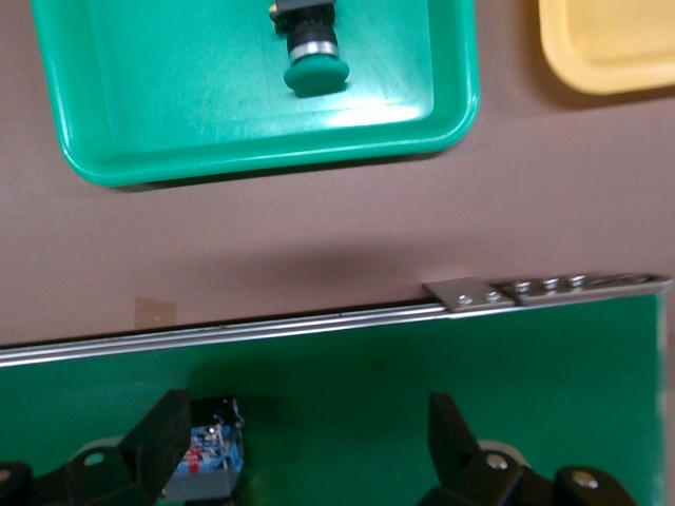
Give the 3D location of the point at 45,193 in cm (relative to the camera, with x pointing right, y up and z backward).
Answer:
(-19.9, 4.2, -27.3)

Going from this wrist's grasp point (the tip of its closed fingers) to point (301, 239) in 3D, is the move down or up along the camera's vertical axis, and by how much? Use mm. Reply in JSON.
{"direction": "up", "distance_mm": 70}

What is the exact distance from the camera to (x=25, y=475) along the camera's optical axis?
0.332 ft

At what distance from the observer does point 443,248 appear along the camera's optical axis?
27.2cm

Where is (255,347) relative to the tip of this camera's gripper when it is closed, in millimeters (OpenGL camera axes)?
(-33, 12, -48)

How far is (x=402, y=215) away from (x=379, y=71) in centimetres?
9.3

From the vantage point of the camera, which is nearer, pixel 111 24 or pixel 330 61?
pixel 330 61

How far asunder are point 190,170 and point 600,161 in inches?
10.19

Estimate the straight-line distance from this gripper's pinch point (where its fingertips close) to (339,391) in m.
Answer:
0.05

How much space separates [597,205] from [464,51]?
5.23 inches

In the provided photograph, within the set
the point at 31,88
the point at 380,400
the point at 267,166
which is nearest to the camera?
the point at 380,400

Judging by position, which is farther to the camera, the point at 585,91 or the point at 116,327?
the point at 116,327

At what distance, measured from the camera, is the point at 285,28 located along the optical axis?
0.804ft

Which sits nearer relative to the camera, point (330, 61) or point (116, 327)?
point (330, 61)

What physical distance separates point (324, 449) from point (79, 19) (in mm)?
294

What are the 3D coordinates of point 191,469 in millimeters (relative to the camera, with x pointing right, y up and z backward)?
(-72, -104, -195)

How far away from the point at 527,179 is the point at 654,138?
8.3 cm

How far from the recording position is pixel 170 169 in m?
0.24

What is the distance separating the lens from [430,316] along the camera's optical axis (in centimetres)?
21.0

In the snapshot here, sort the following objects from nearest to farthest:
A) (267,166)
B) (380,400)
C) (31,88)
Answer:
(380,400)
(267,166)
(31,88)

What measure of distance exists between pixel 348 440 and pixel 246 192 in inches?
6.47

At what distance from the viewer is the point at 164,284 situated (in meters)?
0.28

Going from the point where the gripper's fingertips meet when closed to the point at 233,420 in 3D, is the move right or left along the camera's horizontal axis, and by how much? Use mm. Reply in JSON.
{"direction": "left", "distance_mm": 44}

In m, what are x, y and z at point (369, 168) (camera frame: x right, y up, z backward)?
(0.019, 0.057, -0.266)

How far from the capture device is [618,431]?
21.7 cm

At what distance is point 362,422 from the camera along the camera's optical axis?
8.53 inches

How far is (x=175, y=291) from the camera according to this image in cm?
28.1
